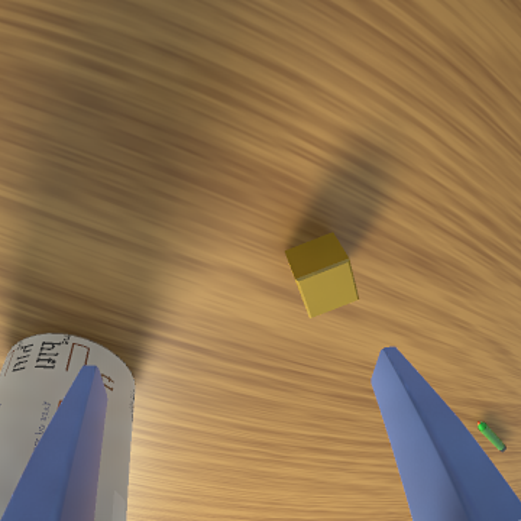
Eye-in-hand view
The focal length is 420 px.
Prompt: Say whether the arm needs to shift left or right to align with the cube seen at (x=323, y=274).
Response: right

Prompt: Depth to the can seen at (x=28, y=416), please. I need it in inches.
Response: ~5.9 inches

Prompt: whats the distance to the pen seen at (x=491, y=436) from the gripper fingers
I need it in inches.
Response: ~12.6 inches

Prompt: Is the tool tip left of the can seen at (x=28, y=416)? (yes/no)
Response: no

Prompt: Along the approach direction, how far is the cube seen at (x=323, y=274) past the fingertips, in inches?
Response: ~1.8 inches

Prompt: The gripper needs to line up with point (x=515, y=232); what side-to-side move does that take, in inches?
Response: right by 6.2 inches

